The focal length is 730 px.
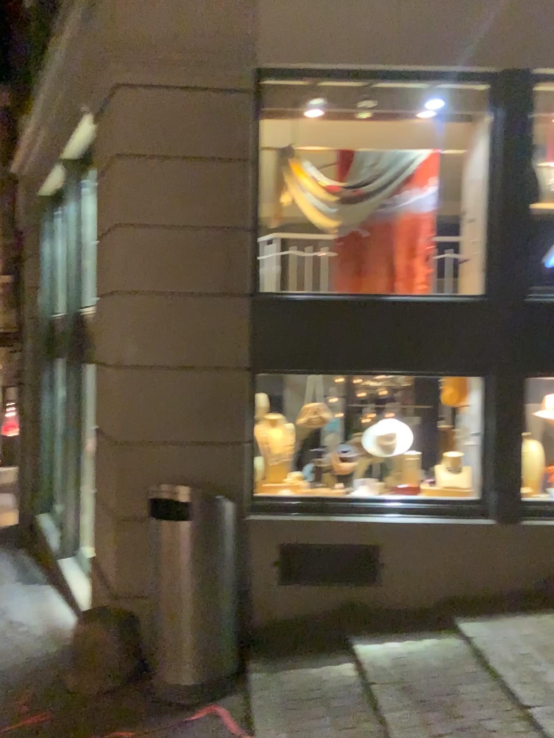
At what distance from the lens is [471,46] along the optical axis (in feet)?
14.9

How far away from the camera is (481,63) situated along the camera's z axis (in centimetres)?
455

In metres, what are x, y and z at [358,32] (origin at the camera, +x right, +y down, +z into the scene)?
(0.51, -2.10, 4.52)

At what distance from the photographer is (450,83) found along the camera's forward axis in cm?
460

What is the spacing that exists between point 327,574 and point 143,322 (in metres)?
1.97

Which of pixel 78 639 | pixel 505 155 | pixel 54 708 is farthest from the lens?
pixel 505 155

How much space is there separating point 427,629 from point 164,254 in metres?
2.78

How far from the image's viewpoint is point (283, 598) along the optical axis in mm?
4614

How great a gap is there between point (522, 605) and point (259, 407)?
2.04 meters

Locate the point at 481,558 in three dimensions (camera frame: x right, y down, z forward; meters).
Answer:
(1.30, 1.20, 4.65)

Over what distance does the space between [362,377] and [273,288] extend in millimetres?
816

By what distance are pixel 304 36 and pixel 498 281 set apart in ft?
6.46

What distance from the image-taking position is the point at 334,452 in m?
4.95

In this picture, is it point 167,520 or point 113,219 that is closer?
point 167,520

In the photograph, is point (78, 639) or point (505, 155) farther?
point (505, 155)

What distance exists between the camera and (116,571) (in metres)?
4.64

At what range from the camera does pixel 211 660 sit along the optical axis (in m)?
4.02

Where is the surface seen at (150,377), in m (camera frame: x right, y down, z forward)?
(-0.78, 0.05, 4.47)

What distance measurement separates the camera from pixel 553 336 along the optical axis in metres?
4.67

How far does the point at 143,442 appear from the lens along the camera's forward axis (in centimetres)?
449

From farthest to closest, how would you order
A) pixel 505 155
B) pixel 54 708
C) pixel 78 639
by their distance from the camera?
1. pixel 505 155
2. pixel 78 639
3. pixel 54 708

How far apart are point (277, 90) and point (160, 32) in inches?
31.1

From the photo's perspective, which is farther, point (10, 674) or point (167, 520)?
point (10, 674)
